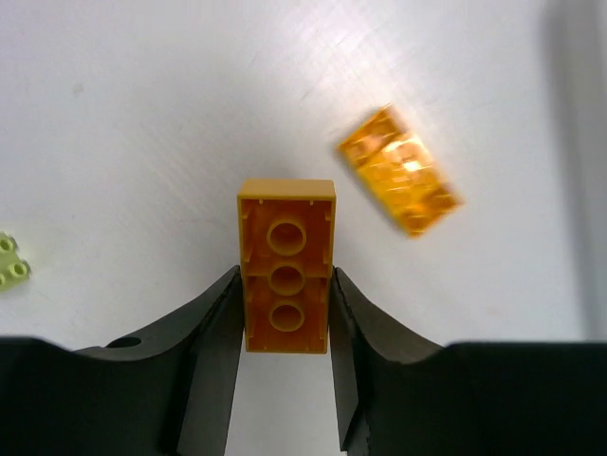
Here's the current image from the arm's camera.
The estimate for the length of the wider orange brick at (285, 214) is 2.8 in.
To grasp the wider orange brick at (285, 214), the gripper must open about 1.3 in.
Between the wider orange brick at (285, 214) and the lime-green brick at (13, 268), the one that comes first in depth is the wider orange brick.
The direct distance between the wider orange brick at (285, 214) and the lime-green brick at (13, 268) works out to 7.2 in.
